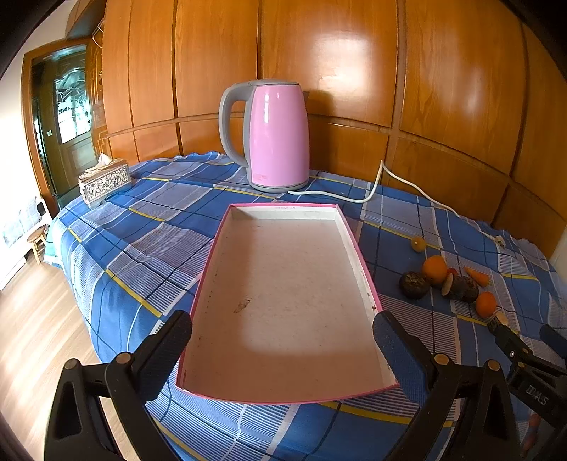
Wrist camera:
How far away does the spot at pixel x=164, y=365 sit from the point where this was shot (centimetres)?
7.2

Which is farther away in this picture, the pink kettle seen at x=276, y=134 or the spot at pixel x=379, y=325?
pink kettle seen at x=276, y=134

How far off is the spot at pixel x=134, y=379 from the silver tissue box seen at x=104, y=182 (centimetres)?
64.9

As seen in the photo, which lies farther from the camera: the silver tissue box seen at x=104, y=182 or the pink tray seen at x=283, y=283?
silver tissue box

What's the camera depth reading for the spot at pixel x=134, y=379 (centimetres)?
5.3

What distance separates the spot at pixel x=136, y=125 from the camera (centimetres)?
75.9

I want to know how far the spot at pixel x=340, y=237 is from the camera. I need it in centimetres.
32.8

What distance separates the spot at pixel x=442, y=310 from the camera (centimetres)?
22.5

